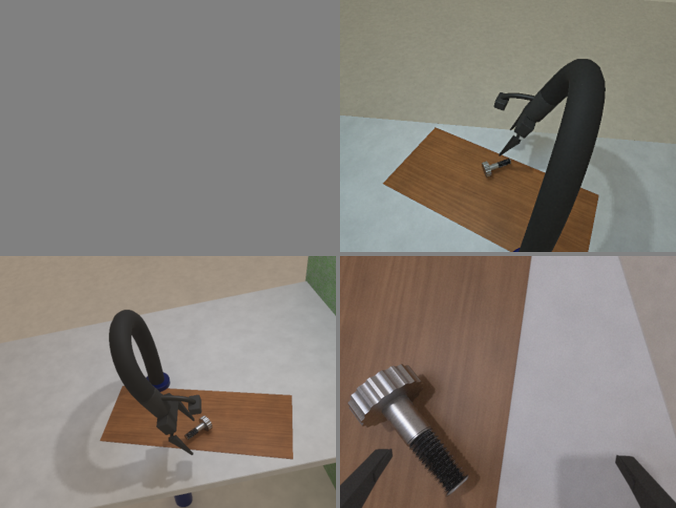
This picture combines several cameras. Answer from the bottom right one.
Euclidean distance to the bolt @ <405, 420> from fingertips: 7.7 cm
